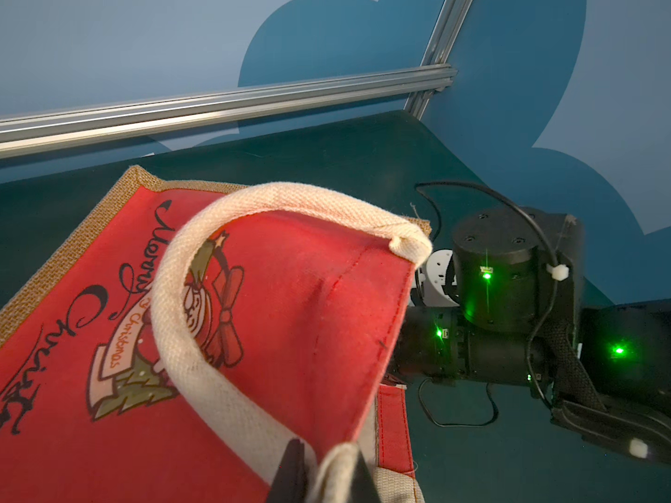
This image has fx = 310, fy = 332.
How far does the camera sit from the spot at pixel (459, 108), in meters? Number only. 0.668
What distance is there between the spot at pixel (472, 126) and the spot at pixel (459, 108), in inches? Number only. 1.9
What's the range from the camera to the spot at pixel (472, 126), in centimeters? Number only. 65.3
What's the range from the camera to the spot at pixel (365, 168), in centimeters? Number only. 54.9
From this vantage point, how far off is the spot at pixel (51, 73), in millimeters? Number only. 363
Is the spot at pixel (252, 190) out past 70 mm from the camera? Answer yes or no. yes
